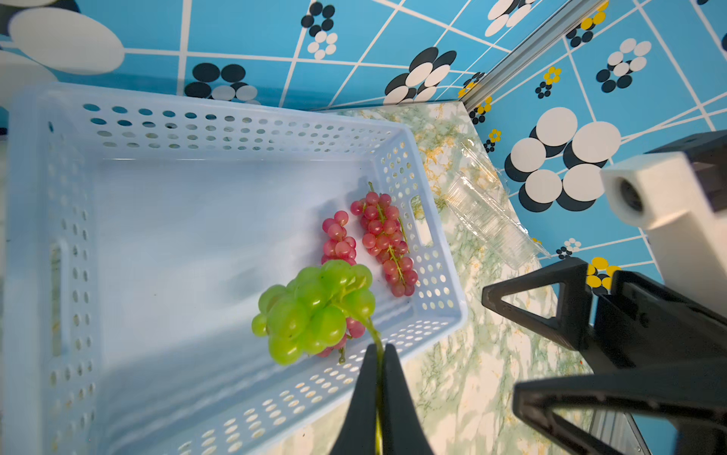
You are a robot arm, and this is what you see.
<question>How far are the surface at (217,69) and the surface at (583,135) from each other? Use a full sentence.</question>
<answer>Measured point to point, the surface at (217,69) and the surface at (583,135) are 26.4 inches apart.</answer>
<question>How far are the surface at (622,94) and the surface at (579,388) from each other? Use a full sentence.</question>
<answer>Measured point to point, the surface at (622,94) and the surface at (579,388) are 24.0 inches apart.</answer>
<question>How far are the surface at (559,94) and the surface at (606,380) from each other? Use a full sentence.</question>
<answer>Measured point to point, the surface at (559,94) and the surface at (606,380) are 24.6 inches apart.</answer>
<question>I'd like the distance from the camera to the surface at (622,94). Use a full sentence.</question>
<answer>The range from the camera to the surface at (622,94) is 19.1 inches.</answer>
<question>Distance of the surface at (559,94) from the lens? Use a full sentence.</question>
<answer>Relative to the camera, the surface at (559,94) sits at a depth of 21.8 inches.</answer>
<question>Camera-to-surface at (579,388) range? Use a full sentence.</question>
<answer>The surface at (579,388) appears at a camera distance of 4.2 inches.</answer>
